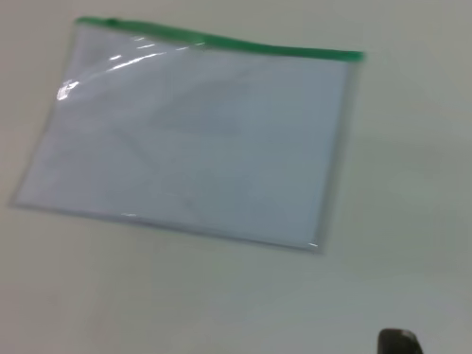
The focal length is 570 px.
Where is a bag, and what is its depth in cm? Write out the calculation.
Pixel: (198, 132)
Edge pixels: (52, 108), (337, 152)
Size in the image = √((337 − 52)² + (152 − 108)²) = 288 px
Actual size ≈ 31.4 cm
Distance from the camera = focal length × actual size / size in the image = 570 × 31.4 / 288 = 62.1 cm
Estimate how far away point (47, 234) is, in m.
0.56
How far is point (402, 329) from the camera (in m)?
0.48
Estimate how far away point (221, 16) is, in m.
0.66
